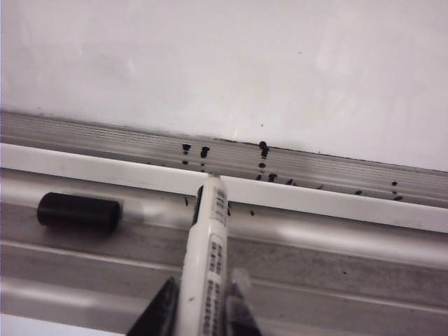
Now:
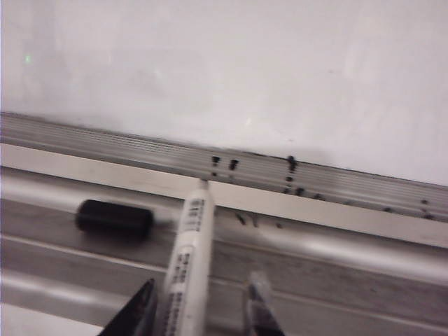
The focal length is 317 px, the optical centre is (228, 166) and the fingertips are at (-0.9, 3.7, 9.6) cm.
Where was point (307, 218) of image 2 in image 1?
[280, 204]
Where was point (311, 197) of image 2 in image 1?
[283, 182]
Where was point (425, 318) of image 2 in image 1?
[396, 297]
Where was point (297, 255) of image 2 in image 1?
[270, 241]
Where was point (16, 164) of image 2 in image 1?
out of view
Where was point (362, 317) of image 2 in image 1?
[335, 299]
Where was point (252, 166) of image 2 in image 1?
[224, 153]
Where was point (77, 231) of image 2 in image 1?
[39, 226]
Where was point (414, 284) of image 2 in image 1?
[385, 264]
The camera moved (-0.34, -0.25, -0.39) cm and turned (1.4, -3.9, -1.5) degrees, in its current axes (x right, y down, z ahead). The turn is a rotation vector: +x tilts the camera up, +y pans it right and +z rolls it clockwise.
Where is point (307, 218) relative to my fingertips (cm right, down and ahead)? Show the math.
Same point in image 1: (280, 204)
Lens distortion: small
Without the rotation = (280, 204) rotated by (-1.4, 3.9, 1.5) degrees = (302, 214)
Disparity in x = 302 - 307 = -5 px, too small to triangulate
Depth ≈ 16.0 cm
Right of the camera = (x - centre x) · depth / focal length = (307 - 228) · 16.0 / 317 = 4.0 cm
Down from the camera = (y - centre y) · depth / focal length = (218 - 166) · 16.0 / 317 = 2.6 cm
From the fingertips = (right, down, depth) - fingertips = (4.0, 2.6, 16.0) - (-0.9, 3.7, 9.6) = (4.9, -1.1, 6.4) cm
If I closed now, would that point be between the fingertips? no
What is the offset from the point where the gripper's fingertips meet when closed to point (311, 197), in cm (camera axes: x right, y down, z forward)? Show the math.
Same point in image 1: (283, 182)
Lens distortion: small
Without the rotation = (283, 182) rotated by (-1.4, 3.9, 1.5) degrees = (305, 192)
Disparity in x = 305 - 311 = -6 px, too small to triangulate
Depth ≈ 15.7 cm
Right of the camera = (x - centre x) · depth / focal length = (311 - 228) · 15.7 / 317 = 4.1 cm
Down from the camera = (y - centre y) · depth / focal length = (197 - 166) · 15.7 / 317 = 1.5 cm
From the fingertips = (right, down, depth) - fingertips = (4.1, 1.5, 15.7) - (-0.9, 3.7, 9.6) = (5.0, -2.2, 6.1) cm
If I closed now, would that point be between the fingertips? no
